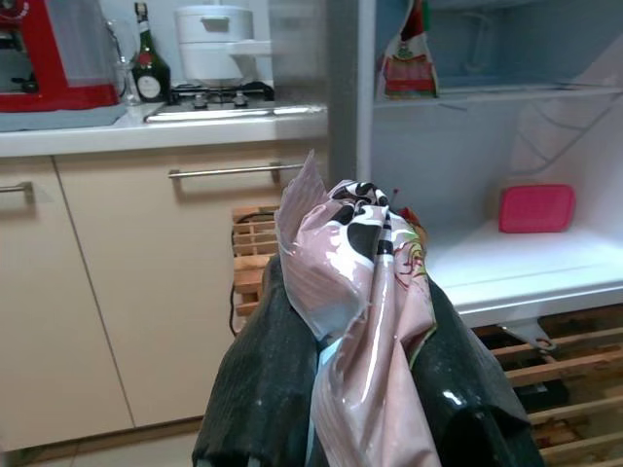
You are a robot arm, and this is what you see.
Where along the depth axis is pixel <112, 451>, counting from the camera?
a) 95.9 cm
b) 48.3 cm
a
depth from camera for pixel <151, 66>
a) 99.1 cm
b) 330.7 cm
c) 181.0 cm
a
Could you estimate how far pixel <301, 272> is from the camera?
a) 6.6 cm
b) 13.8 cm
a
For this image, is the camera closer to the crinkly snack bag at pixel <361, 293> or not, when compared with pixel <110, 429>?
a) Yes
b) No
a
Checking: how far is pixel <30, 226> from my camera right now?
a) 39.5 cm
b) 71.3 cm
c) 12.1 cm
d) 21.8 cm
b
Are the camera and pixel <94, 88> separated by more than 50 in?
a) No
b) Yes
a
